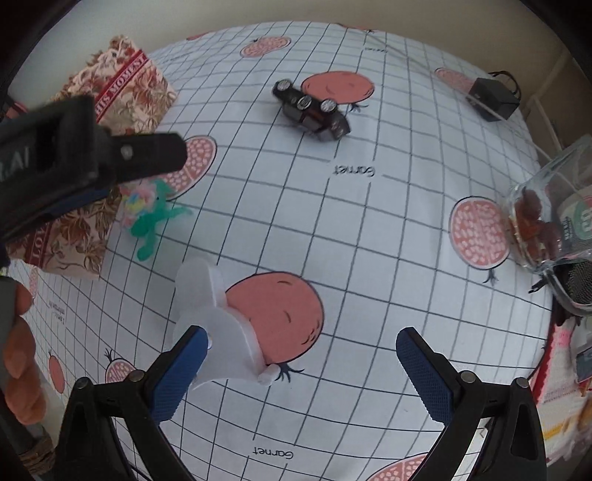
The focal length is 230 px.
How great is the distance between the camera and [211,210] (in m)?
0.157

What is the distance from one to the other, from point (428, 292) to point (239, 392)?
144 mm

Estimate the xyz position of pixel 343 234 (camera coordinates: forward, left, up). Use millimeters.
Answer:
(145, -28, 17)

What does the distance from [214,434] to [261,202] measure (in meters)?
0.180

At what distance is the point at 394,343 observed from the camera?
130mm

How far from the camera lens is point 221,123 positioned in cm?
17.3

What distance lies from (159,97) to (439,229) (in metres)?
0.302

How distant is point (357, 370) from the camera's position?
0.424 ft

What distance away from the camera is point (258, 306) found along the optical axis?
142 mm

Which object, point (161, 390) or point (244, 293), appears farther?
point (244, 293)

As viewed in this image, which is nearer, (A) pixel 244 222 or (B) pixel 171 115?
(A) pixel 244 222

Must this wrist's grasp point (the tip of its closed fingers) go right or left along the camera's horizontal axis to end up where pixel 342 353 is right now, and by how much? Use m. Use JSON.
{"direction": "right", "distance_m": 0.025}

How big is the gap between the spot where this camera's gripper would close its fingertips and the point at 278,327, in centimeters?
1.8

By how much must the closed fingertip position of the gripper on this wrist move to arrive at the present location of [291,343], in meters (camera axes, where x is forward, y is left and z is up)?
(0.007, 0.006, -0.015)

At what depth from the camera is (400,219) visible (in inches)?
5.64

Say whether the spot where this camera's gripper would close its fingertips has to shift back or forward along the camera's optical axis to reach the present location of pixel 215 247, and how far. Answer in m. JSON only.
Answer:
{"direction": "forward", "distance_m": 0.022}

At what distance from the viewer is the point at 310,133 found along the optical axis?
161 millimetres

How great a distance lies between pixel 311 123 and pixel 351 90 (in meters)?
0.084

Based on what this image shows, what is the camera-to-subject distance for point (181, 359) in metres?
0.079

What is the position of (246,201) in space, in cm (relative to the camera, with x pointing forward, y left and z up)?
(15.6, 3.8, 4.3)

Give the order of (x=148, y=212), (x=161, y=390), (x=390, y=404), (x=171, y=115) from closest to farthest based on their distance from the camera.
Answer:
(x=161, y=390), (x=390, y=404), (x=148, y=212), (x=171, y=115)

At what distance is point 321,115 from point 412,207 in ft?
0.294

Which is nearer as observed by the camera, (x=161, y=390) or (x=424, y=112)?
(x=161, y=390)

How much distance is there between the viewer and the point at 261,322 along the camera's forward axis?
0.140 meters

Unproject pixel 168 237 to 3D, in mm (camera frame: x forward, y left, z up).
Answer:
(157, 103, 18)

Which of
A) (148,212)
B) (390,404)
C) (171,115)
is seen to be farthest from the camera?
(171,115)

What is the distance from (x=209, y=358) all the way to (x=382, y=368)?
0.108m
